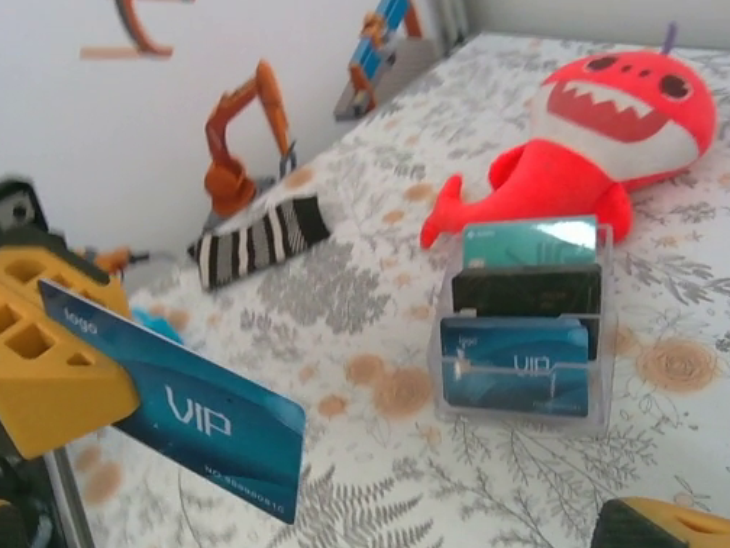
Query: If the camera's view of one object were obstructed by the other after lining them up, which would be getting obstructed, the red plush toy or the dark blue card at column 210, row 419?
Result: the red plush toy
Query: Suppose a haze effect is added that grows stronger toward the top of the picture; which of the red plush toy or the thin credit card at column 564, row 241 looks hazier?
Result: the red plush toy
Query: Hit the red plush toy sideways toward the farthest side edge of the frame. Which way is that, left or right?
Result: left
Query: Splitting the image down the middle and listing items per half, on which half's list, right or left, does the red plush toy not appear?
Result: left
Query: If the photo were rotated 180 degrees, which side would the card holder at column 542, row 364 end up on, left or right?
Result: left
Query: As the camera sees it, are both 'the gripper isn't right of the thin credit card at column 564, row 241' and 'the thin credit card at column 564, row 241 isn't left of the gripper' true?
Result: yes
